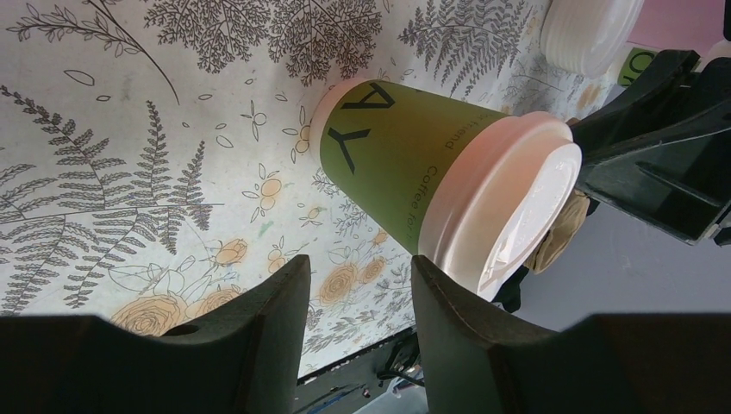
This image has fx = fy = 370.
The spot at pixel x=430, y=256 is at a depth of 0.141 meters.
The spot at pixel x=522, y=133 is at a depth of 0.135 meters.
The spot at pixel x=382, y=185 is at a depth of 0.162 meters.
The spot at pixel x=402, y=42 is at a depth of 0.225 meters.
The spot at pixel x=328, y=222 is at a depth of 0.262 meters.
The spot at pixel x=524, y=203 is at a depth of 0.134 meters.
